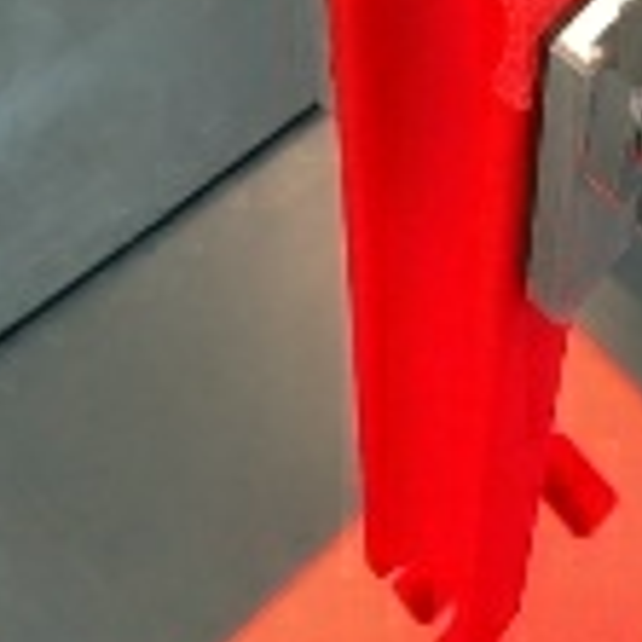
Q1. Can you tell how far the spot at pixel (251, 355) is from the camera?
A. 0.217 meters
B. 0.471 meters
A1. B

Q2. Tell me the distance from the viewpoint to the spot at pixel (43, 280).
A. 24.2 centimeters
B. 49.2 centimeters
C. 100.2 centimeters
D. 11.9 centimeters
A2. B

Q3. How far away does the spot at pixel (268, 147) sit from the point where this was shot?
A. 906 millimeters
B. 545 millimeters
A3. B

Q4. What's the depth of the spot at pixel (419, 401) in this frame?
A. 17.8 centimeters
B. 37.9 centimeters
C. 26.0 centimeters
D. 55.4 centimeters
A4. A

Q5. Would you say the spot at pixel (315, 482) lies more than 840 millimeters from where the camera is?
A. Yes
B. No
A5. B

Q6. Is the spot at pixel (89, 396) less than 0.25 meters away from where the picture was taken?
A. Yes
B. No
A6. B

